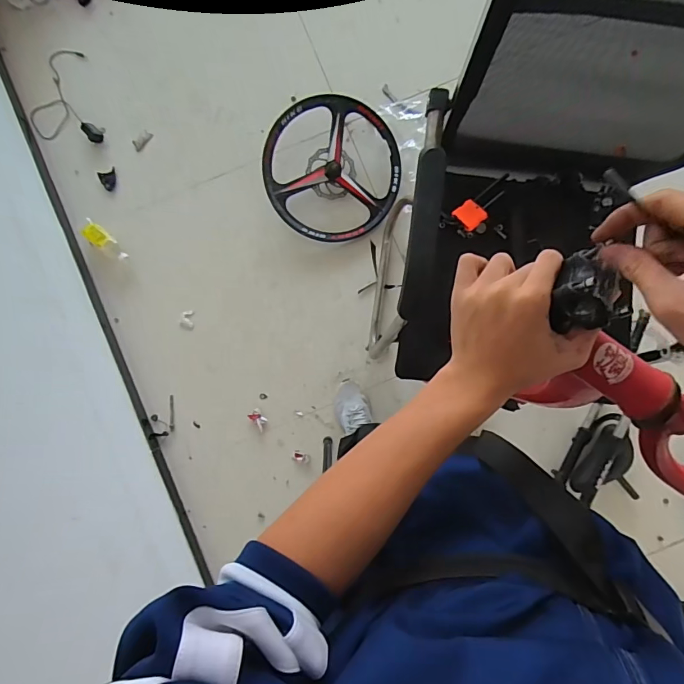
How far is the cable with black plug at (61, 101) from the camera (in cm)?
134.9
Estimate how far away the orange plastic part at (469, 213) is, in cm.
88.0
